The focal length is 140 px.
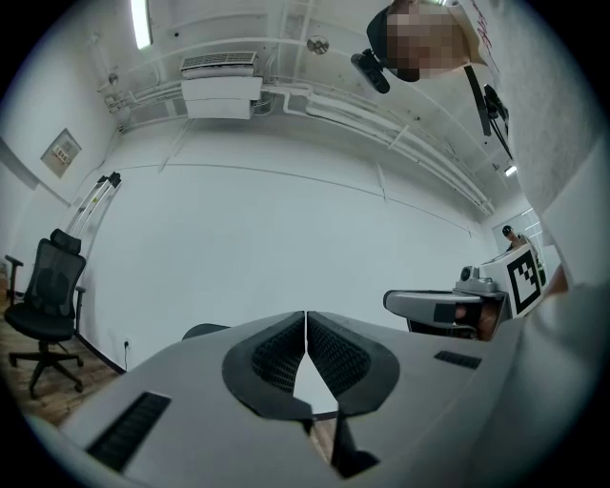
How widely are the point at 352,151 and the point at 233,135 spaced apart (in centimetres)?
160.5

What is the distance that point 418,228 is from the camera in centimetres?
158.5

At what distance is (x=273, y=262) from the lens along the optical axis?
41.76 inches

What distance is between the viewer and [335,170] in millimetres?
1559

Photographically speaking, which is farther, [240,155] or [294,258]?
[240,155]

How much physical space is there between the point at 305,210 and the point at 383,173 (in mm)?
1396

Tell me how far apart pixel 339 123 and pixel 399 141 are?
32.94 inches

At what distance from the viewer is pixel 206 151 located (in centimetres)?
129.5

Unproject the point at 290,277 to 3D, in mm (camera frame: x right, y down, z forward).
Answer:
(-107, 265, 1050)

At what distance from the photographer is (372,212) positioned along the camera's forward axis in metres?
1.47

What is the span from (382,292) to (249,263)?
116.4cm

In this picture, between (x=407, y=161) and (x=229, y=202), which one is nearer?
(x=229, y=202)

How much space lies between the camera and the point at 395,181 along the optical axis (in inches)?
70.26

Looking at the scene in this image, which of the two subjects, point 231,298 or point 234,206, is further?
point 234,206

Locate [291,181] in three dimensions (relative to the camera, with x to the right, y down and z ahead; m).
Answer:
(-0.132, -0.605, 1.361)

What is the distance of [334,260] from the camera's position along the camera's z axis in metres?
1.17

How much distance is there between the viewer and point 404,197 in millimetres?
1710
